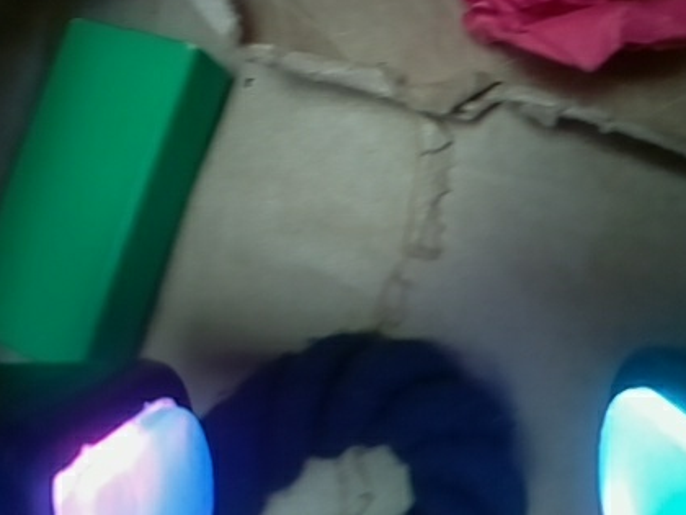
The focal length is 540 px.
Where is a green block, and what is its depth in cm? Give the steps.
Position in the image: (105, 172)
Opposite edges: (13, 168), (177, 224)
Apparent size = √((177 - 13)² + (224 - 168)²) = 173 px
Actual size ≈ 3.2 cm
Depth = focal length · actual size / apparent size = 540 · 3.2 / 173 = 10.0 cm
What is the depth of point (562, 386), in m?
0.095
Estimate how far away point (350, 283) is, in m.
0.101
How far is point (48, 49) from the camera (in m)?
0.112
